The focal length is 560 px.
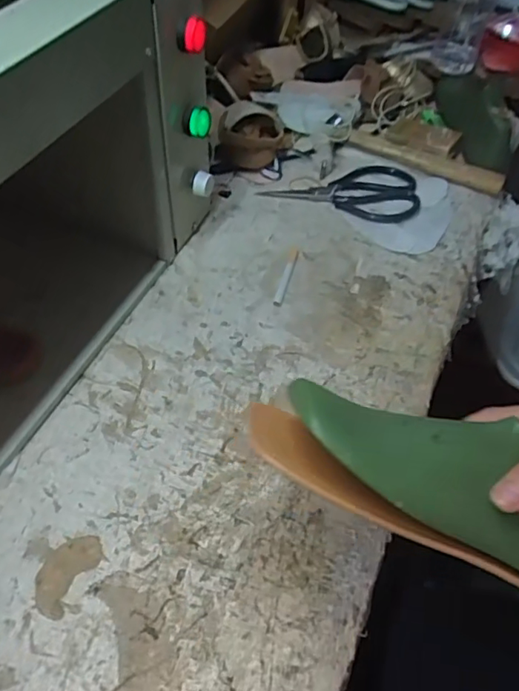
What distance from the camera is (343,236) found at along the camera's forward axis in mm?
627

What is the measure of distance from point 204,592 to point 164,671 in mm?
55

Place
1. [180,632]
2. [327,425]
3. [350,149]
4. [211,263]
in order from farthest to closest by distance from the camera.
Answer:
[350,149]
[211,263]
[180,632]
[327,425]

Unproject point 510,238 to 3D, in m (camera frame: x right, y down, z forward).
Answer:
(0.306, -0.131, 0.679)

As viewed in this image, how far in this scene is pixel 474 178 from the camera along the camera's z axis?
2.231 feet

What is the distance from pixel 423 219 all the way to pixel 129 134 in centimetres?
35.1

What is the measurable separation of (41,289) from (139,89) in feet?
0.761

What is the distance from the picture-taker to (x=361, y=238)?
62.7 cm

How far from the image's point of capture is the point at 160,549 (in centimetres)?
42.5

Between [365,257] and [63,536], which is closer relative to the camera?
[63,536]

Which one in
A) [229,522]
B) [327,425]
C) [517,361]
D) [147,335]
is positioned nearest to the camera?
[327,425]

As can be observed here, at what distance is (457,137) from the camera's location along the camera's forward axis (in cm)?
70.6

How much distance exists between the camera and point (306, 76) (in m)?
0.783

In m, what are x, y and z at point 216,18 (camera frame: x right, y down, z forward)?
(-0.084, -0.643, 1.088)

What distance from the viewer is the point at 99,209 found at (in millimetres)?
551

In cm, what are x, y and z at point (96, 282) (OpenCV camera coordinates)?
(-17.0, -6.6, 57.9)

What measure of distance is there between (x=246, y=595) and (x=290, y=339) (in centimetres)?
23.7

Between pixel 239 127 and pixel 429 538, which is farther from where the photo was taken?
pixel 239 127

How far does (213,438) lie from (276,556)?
0.368 ft

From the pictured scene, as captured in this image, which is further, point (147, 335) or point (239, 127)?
point (239, 127)

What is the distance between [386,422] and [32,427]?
30.7 cm

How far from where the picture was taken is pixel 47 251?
570 millimetres

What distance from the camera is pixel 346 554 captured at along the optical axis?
42.0 centimetres
